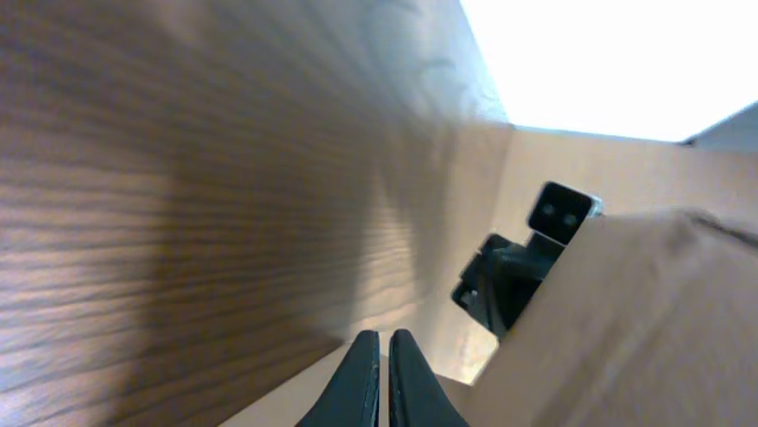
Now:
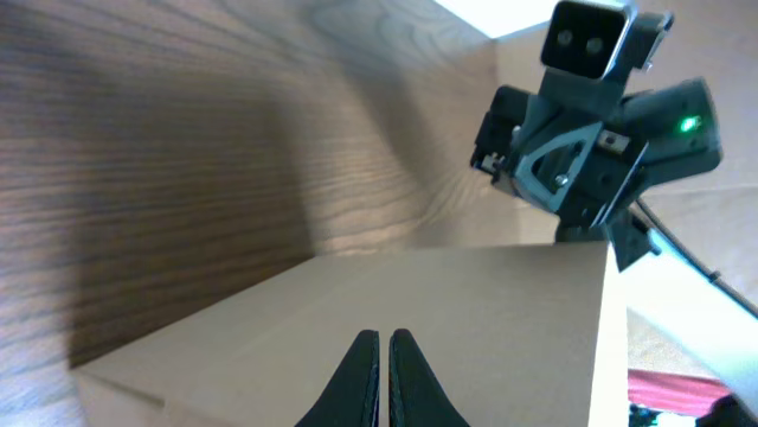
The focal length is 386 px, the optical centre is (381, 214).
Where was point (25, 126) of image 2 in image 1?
[140, 161]
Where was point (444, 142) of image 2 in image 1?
[459, 220]
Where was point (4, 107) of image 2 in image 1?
[127, 131]
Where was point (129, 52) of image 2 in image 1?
[273, 82]
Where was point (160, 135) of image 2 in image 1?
[267, 190]
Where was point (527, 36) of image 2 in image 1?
[544, 135]
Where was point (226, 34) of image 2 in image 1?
[355, 80]
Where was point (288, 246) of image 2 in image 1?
[329, 329]
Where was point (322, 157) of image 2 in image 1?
[382, 228]
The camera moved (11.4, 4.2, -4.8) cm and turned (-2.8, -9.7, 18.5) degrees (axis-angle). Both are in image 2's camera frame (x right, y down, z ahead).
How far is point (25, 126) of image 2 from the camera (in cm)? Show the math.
In image 1: (140, 161)
Lens distortion: small
With the camera's turn undone = (140, 161) rotated by (2.8, 9.7, -18.5) degrees = (215, 210)
Shift in x = 215 - 25 = 190 px
Pixels from centre = 215 - 381 = -166 px
Depth = (focal length · move right - pixels from centre · move ahead) / shift = (386 · 11.4 - (-166) · (-4.8)) / 190 = (4400.4 - 796.8) / 190 = 3603.6 / 190 = 19.0 cm
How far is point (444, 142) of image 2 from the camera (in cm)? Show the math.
In image 1: (459, 220)
Lens distortion: small
With the camera's turn undone = (459, 220) rotated by (2.8, 9.7, -18.5) degrees = (524, 164)
Shift in x = 524 - 444 = 80 px
Pixels from centre = 524 - 381 = 143 px
Depth = (focal length · move right - pixels from centre · move ahead) / shift = (386 · 11.4 - 143 · (-4.8)) / 80 = (4400.4 - (-686.4)) / 80 = 5086.8 / 80 = 63.6 cm
